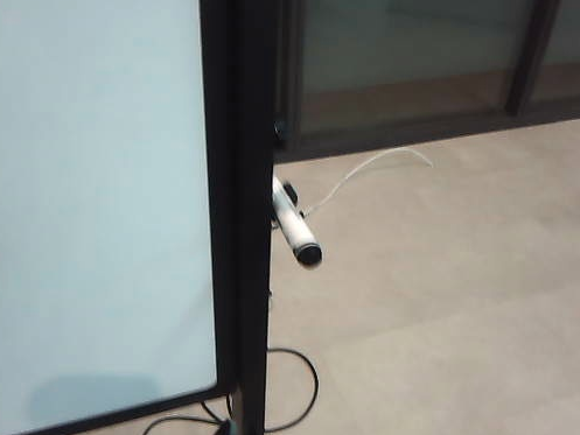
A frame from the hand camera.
Where along the depth axis is the marker pen at (290, 222), counting from the camera (metres)?
0.32
Find the distance between pixel (191, 246) and the camera. Give it in metres.
0.35
Pixel (55, 33) — depth (metres)?
0.25
whats closer to the camera pixel (557, 29) or pixel (284, 402)
pixel (284, 402)
closer to camera: pixel (302, 146) or pixel (458, 398)?
pixel (458, 398)
Estimate the camera's range to pixel (275, 413). Give it in metres.
1.20
